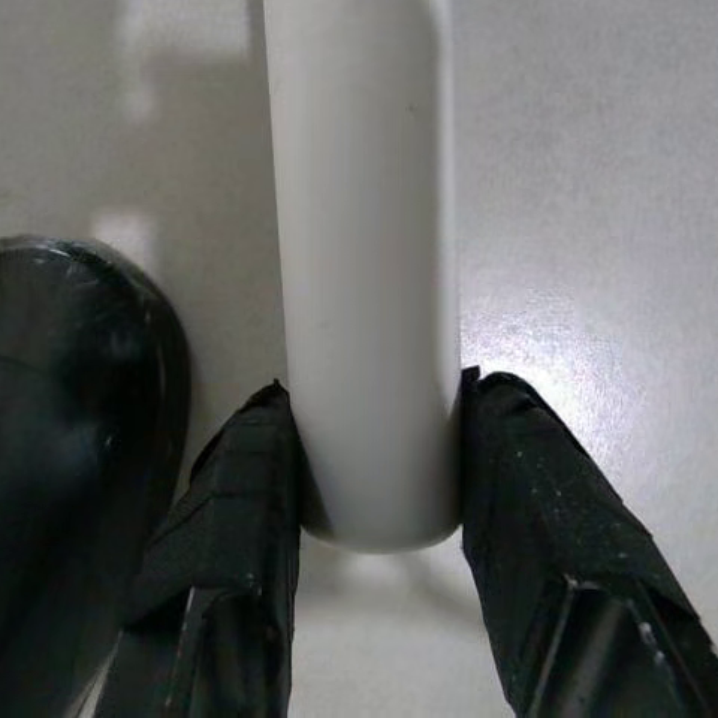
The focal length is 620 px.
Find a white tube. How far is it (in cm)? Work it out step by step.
Position in the image: (362, 255)
Edges: (282, 277), (455, 270)
Apparent size = √((455 - 282)² + (277 - 270)²) = 173 px
Actual size ≈ 2.3 cm
Distance from the camera = focal length × actual size / apparent size = 620 × 2.3 / 173 = 8.2 cm
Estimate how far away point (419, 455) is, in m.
0.082
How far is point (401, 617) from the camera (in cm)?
14.3
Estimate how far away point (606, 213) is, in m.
0.142
